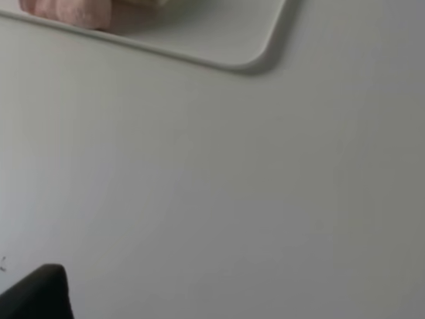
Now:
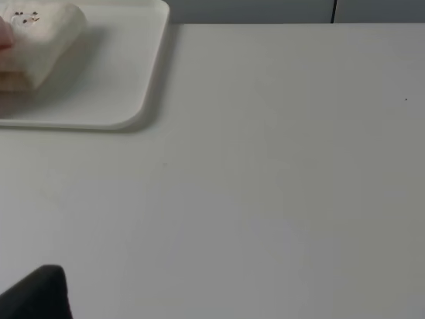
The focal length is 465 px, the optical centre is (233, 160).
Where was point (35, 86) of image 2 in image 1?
[161, 4]
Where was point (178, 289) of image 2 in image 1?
[273, 265]
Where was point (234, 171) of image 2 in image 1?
[351, 147]
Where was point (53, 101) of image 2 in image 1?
[176, 22]
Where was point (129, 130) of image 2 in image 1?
[248, 74]
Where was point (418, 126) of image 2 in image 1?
out of view
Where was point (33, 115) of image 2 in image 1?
[155, 36]
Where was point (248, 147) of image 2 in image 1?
[373, 119]
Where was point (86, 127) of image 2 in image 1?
[205, 62]
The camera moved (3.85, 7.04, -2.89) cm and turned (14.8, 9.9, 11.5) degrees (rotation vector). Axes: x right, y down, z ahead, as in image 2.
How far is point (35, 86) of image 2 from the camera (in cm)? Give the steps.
In image 1: (161, 4)
Lens distortion: small
With the camera's turn undone = (161, 4) rotated by (-14.8, -9.9, -11.5) degrees = (63, 150)
Shift in y = 150 - 86 = 64 px
Pixels from centre = 150 - 160 = -10 px
Depth = (focal length * move down - pixels from centre * move ahead) / shift = (465 * 7.04 - (-10) * (-2.89)) / 64 = (3273.6 - 28.9) / 64 = 3244.7 / 64 = 50.7 cm
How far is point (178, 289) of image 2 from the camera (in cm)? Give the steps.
In image 1: (273, 265)
Lens distortion: small
With the camera's turn undone = (273, 265) rotated by (-14.8, -9.9, -11.5) degrees = (227, 398)
Shift in y = 398 - 289 = 109 px
Pixels from centre = 398 - 160 = 238 px
Depth = (focal length * move down - pixels from centre * move ahead) / shift = (465 * 7.04 - 238 * (-2.89)) / 109 = (3273.6 - (-687.82)) / 109 = 3961.42 / 109 = 36.3 cm
